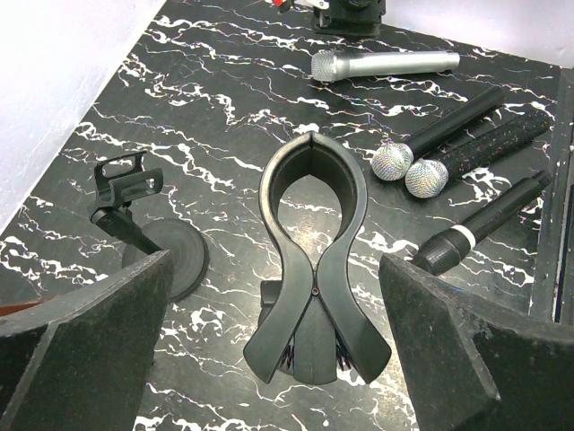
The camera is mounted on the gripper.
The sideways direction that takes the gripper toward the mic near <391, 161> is right.
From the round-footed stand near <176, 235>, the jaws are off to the right as seen in the photo.
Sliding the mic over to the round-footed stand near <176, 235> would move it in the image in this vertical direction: down.
